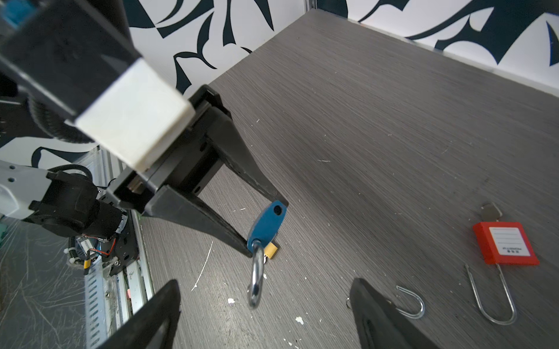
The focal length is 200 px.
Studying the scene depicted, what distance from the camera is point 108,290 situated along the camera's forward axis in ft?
1.13

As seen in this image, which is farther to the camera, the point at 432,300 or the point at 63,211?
the point at 63,211

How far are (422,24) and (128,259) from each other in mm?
784

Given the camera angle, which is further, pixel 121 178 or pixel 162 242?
pixel 162 242

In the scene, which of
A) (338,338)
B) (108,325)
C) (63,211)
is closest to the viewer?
(338,338)

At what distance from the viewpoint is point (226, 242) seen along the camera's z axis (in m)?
0.14

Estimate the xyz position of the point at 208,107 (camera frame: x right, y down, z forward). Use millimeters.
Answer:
(-55, -47, 147)

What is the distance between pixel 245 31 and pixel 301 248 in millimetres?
640

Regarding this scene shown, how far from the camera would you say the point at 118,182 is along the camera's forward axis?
0.413 feet

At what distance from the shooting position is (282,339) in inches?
10.41

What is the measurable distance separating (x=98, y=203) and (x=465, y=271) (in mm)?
578

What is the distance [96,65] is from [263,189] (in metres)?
0.11

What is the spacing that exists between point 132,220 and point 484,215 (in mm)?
608

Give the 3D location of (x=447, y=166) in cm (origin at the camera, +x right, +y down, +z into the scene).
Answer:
(26.2, -1.1, 32.8)

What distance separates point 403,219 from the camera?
30.5cm

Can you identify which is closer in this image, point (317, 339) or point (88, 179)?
point (317, 339)

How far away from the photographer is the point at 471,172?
0.32m

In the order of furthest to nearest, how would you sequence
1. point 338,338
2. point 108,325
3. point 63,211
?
point 108,325 → point 63,211 → point 338,338

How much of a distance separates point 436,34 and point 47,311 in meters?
0.97

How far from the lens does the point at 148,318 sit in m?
0.07

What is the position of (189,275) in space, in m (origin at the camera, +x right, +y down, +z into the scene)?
(-0.156, 0.164, 0.331)

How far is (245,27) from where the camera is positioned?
623 mm

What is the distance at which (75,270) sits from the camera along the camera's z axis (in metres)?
0.38
